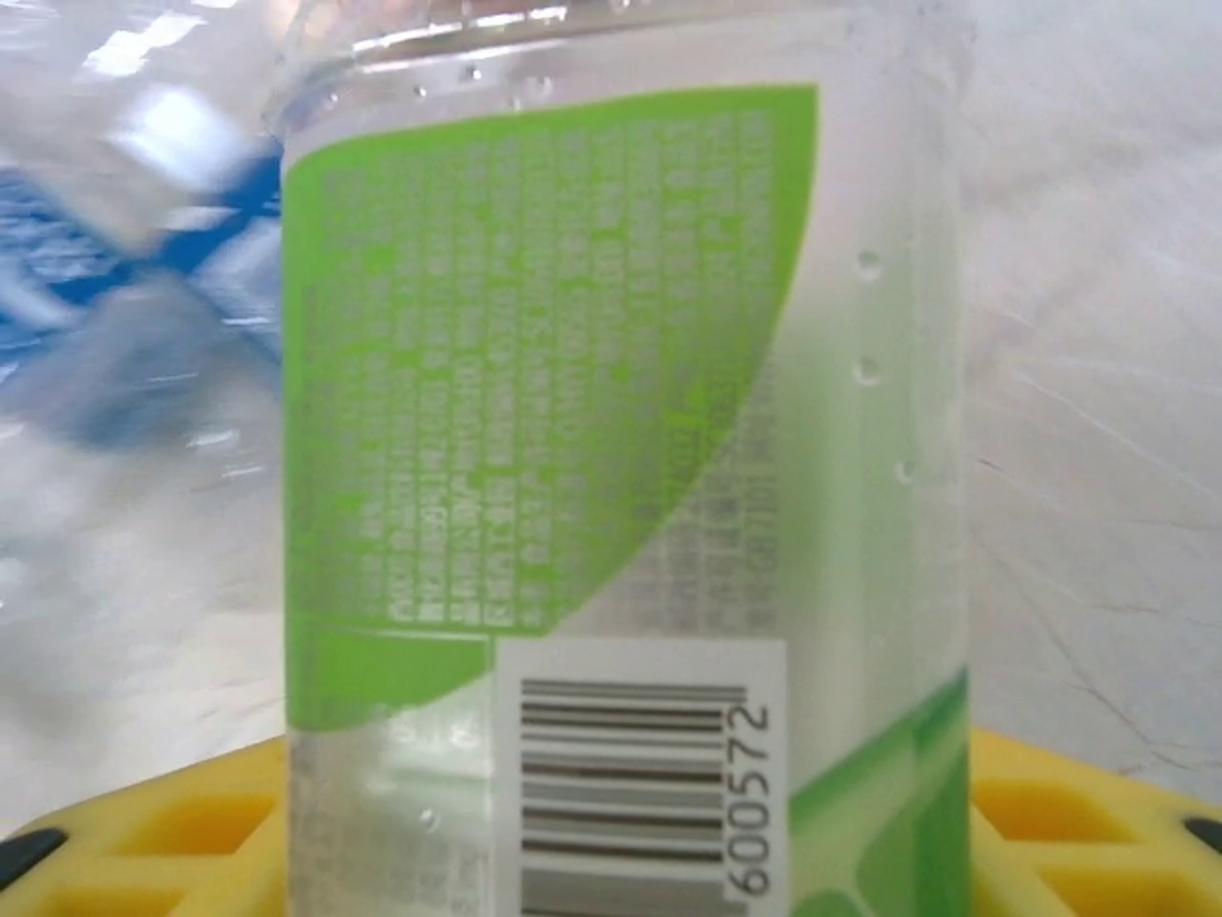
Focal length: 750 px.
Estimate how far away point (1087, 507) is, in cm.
14.6
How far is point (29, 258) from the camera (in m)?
0.165
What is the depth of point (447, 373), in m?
0.051
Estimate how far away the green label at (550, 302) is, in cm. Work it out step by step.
True size ~ 3.4 cm
Opposite edges: (549, 111), (554, 625)
Size in pixels = sqrt((554 - 549)**2 + (625 - 111)**2) = 514 px
Depth = focal length * true size / size in pixels = 750 * 3.4 / 514 = 5.0 cm
